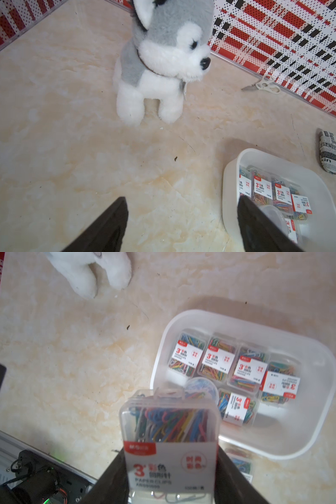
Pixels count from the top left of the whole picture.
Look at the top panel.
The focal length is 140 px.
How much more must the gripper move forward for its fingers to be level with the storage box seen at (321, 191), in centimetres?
~16.2 centimetres.

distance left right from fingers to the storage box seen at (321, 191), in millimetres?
315 millimetres right.

